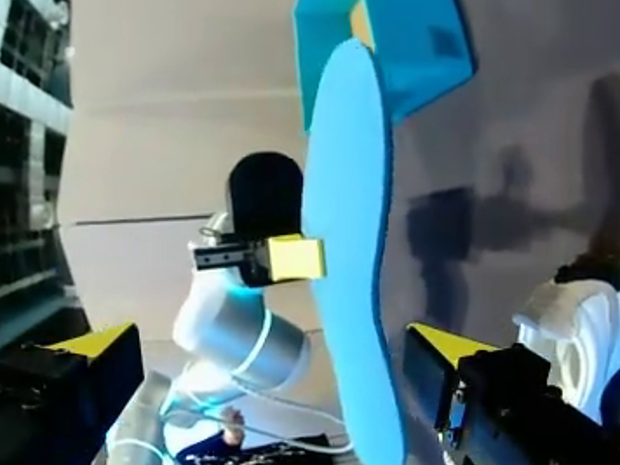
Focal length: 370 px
1. Quick one: the insole at (350, 241) or the spot at (425, 164), which is farther out from the camera?
Looking at the spot at (425, 164) and the insole at (350, 241), the one further back is the spot at (425, 164).
2. Please tell me the depth of the spot at (23, 199) as seen from the camera. I need it in meters.
The depth of the spot at (23, 199) is 4.518 meters.
3. i need the depth for the spot at (272, 134)
I need it in meters.
In camera coordinates, the spot at (272, 134) has a depth of 1.785 meters.
4. Estimate depth: the spot at (439, 155). I need it in meters.
The spot at (439, 155) lies at roughly 0.508 meters from the camera.
5. distance from camera to the spot at (253, 354)? I need it in meters.
The spot at (253, 354) has a depth from the camera of 0.422 meters.
6. Which is nearer in depth, the spot at (121, 335) or the spot at (136, 232)?
Comparing the spot at (121, 335) with the spot at (136, 232), the nearer to the camera is the spot at (121, 335).
